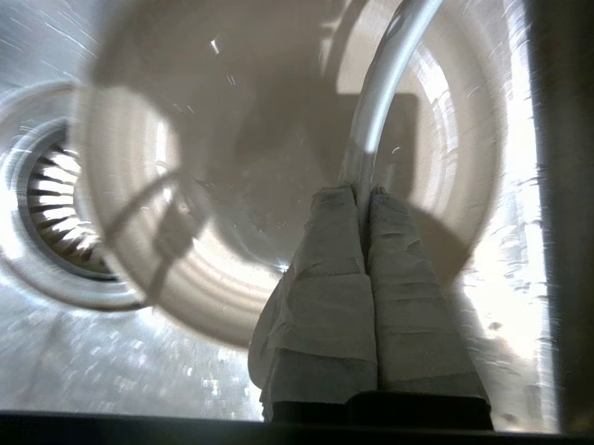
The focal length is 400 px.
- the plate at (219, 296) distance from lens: 22.8 centimetres.
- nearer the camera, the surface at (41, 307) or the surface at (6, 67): The surface at (6, 67).
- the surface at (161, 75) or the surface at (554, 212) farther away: The surface at (554, 212).
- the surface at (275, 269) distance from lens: 23.4 centimetres.
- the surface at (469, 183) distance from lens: 22.1 centimetres.
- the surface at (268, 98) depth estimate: 20.9 centimetres.
